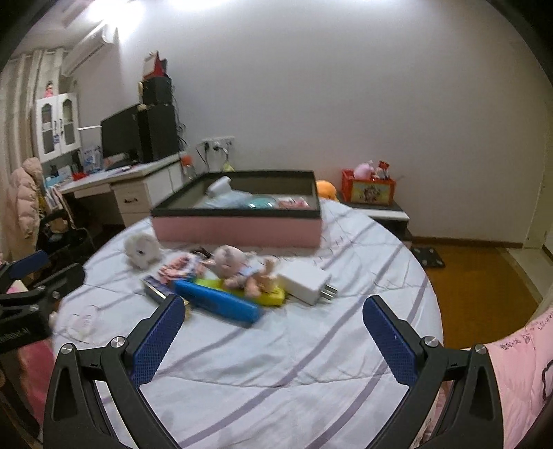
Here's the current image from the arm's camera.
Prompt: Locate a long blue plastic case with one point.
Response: [218, 302]

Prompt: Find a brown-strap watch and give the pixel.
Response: Not in view.

